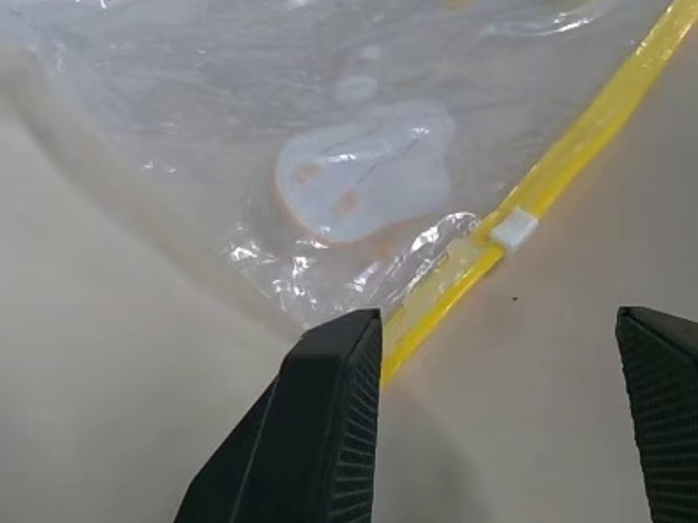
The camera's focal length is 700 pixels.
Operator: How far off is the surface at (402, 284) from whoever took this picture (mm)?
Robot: 158 mm.
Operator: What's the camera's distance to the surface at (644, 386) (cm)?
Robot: 8.9 cm.
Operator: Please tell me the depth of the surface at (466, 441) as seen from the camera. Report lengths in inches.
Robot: 5.3 in.
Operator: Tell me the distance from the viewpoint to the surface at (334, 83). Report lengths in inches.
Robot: 7.7 in.
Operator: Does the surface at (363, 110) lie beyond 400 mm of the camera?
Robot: No.
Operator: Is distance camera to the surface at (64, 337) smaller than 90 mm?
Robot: No.
